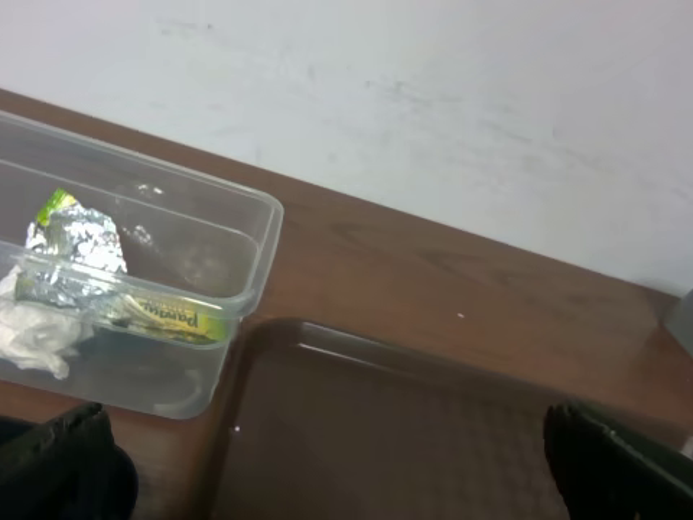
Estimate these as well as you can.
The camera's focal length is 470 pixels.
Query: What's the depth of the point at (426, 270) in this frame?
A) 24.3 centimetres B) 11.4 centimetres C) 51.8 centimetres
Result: C
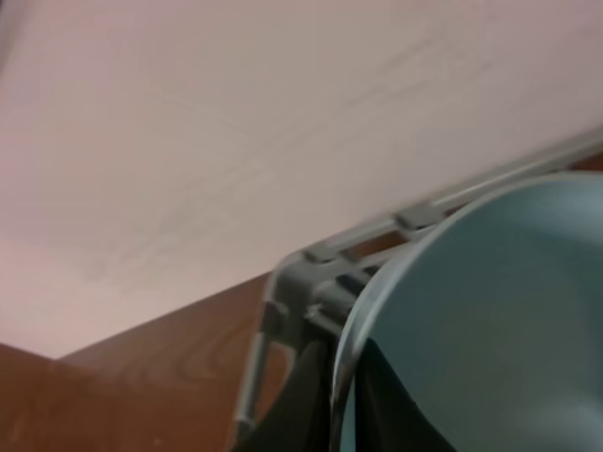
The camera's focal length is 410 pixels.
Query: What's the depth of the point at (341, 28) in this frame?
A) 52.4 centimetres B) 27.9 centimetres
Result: B
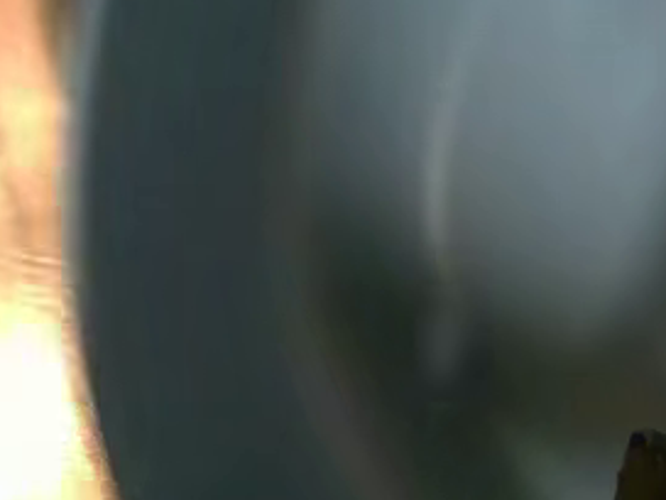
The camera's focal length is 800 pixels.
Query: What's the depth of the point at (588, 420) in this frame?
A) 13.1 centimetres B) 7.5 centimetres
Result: A
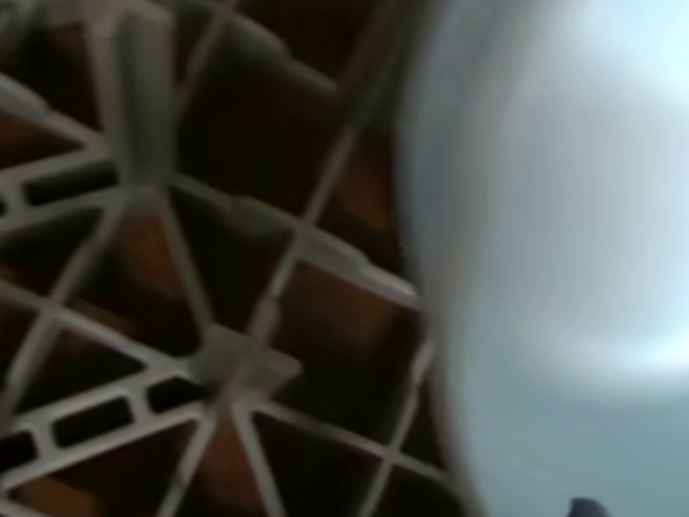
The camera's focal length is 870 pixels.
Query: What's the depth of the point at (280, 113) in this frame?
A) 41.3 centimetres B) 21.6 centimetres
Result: B
